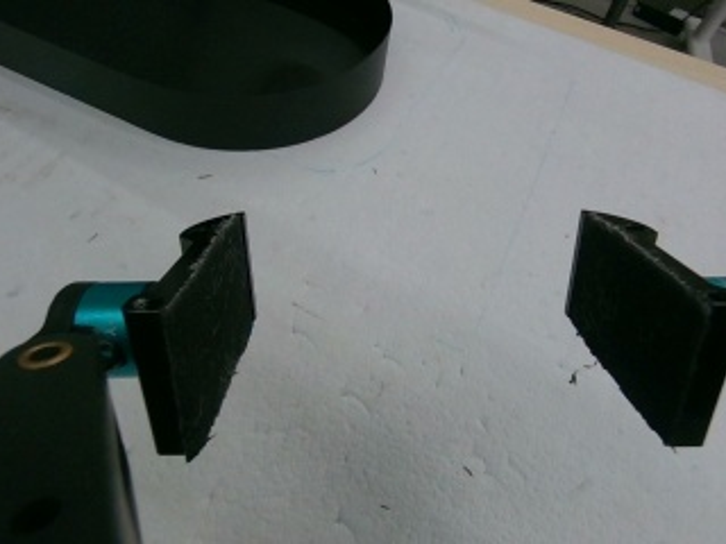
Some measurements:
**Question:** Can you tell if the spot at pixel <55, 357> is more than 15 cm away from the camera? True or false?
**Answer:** False

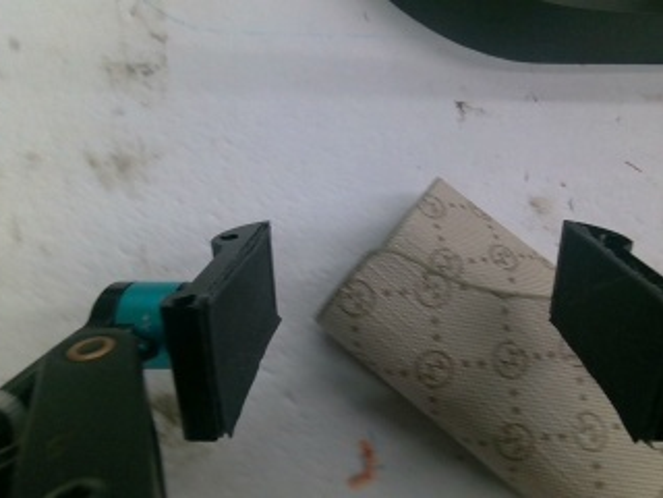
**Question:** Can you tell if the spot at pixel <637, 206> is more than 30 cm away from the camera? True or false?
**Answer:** False

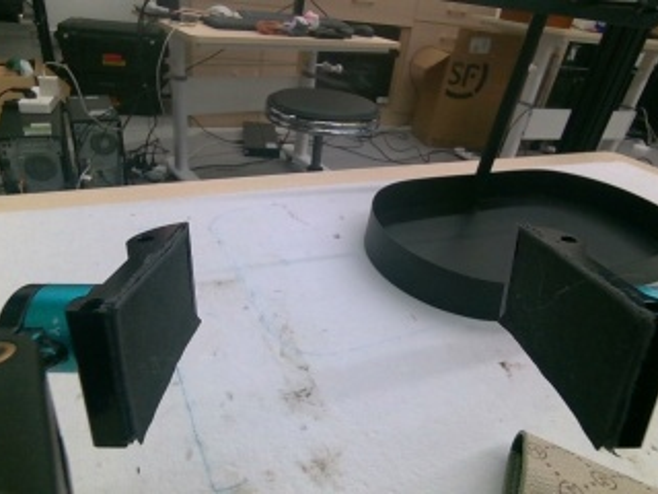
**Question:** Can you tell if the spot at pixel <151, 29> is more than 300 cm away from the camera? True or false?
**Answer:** False

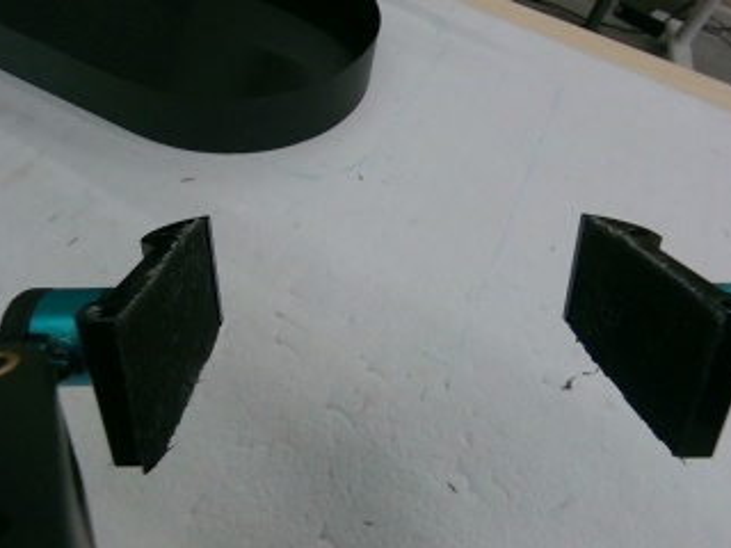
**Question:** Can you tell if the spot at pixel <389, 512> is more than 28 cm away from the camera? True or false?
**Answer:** False

